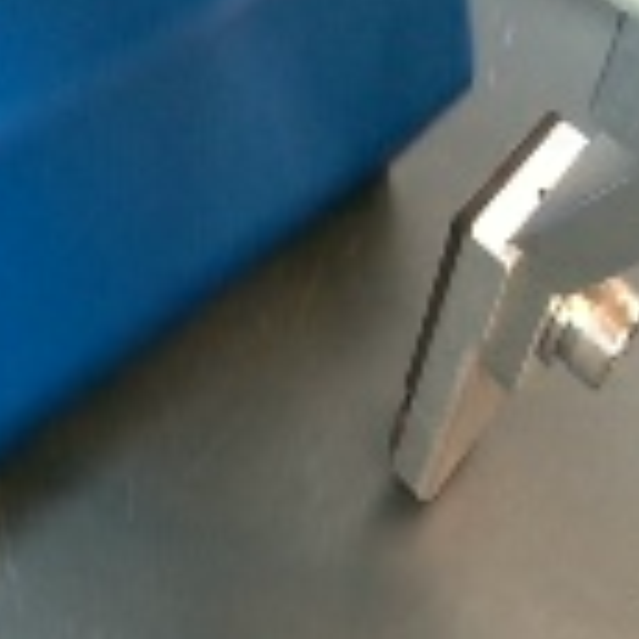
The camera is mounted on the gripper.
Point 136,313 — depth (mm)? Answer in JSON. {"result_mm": 113}
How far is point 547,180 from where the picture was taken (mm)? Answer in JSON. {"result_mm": 122}
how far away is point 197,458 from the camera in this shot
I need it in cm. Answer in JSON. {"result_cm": 13.1}
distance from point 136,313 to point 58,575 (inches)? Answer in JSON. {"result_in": 1.2}
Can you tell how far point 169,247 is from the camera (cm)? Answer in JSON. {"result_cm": 11.5}
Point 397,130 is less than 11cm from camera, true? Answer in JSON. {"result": false}
